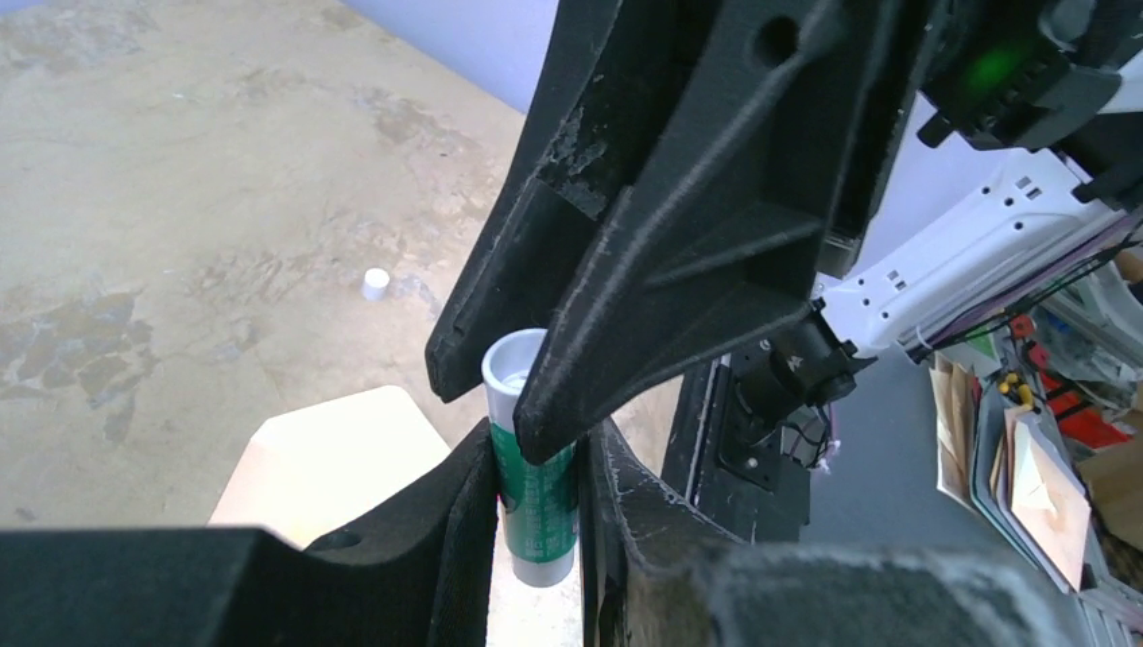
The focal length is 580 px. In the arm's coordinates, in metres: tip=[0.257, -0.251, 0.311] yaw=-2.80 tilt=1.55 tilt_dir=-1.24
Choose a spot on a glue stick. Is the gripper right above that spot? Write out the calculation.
Glue stick: at (537, 485)
Spot straight below the gripper: (549, 423)
Offset right in the image: about -0.006 m
Offset up in the image: about -0.023 m
Image right, in the arm's axes = (cos(yaw), sin(yaw)) = (cos(-2.80), sin(-2.80)) = (-0.942, -0.335)
Image up, in the arm's axes = (-sin(yaw), cos(yaw)) = (0.335, -0.942)
Move = offset right * image right + offset up * image up = -0.006 * (-0.942, -0.335) + (-0.023) * (0.335, -0.942) = (-0.002, 0.024) m
Goal = tip + move = (0.257, -0.251) + (-0.002, 0.024) = (0.255, -0.227) m
Length of the move = sqrt((-0.002)^2 + 0.024^2) = 0.024 m
Lined up (within 0.02 m)? 0.024 >= 0.02, so no
